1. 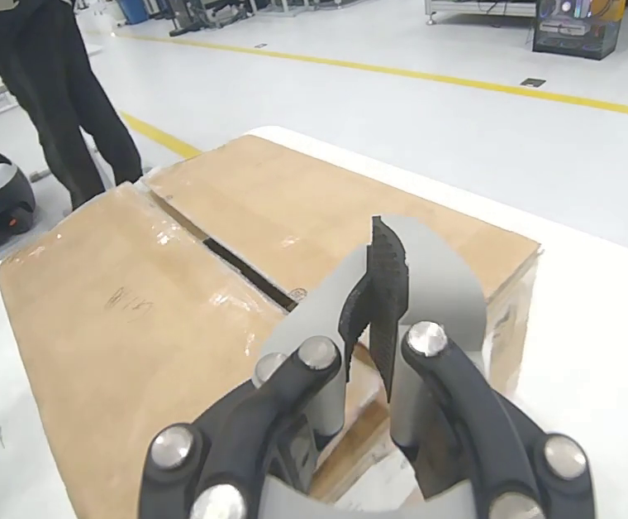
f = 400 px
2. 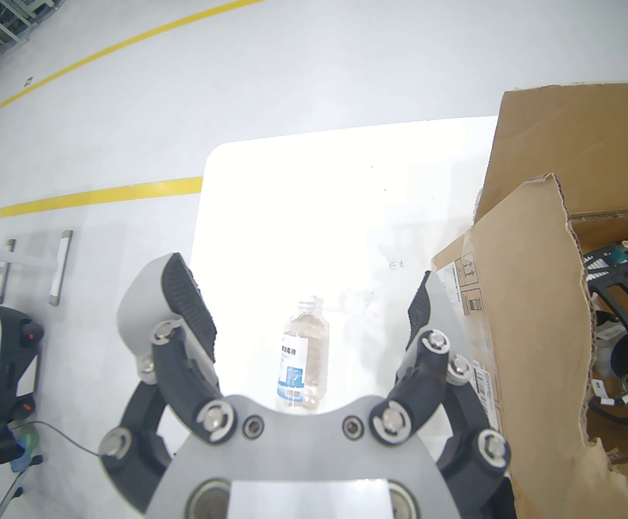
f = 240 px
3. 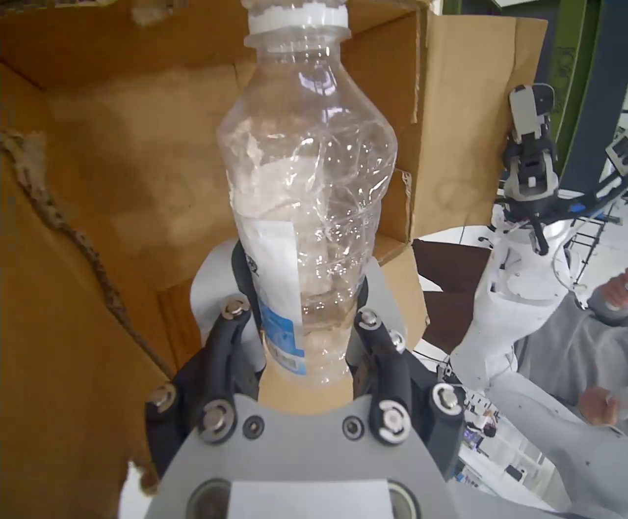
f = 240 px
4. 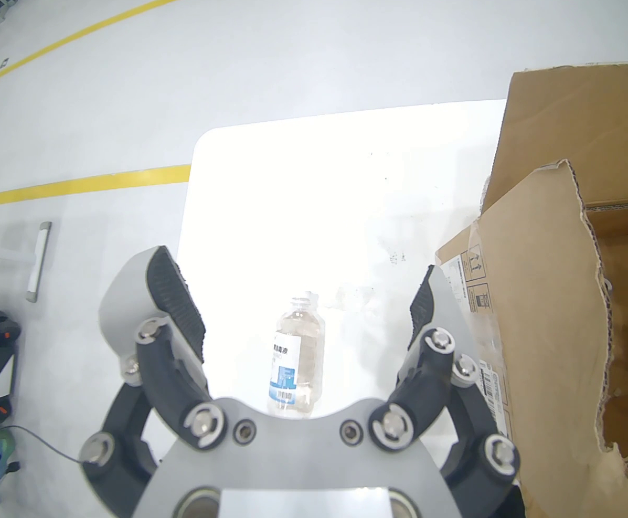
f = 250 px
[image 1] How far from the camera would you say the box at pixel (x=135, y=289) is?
26.4cm
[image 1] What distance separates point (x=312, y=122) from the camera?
232.1cm
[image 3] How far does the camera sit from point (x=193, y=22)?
13.9cm
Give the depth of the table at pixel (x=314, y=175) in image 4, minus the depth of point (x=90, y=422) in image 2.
-67.7cm
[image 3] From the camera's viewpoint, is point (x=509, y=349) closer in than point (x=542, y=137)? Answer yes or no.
no
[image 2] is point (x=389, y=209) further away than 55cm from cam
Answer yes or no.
no
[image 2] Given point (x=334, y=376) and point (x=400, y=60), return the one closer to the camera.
point (x=334, y=376)
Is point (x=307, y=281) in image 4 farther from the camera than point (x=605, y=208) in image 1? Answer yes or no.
no
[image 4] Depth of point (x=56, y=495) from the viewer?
104.2cm
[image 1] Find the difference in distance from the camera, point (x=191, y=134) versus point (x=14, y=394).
210.9cm
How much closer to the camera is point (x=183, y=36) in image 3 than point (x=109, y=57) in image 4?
138.9cm
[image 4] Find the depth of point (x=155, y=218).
123.3cm
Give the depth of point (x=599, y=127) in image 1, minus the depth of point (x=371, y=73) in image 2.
40.9cm
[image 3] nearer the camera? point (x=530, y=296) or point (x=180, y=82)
point (x=180, y=82)
